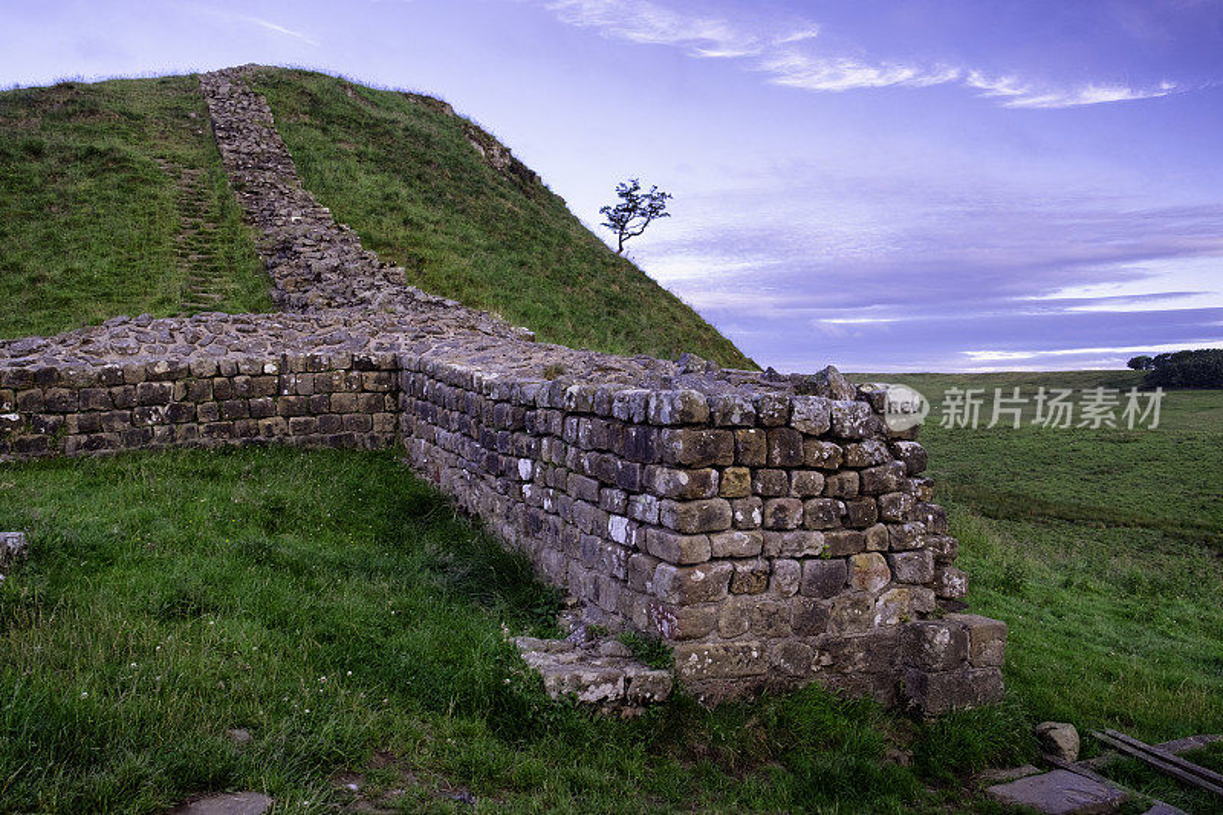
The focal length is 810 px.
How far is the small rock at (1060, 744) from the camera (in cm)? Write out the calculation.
Endpoints: (1038, 739), (1080, 739)
Actual size ≈ 31.7 cm
Size in the image = 1080 - 1038 = 42 px
Distance = focal length · actual size / size in the image = 810 · 31.7 / 42 = 611.4 cm
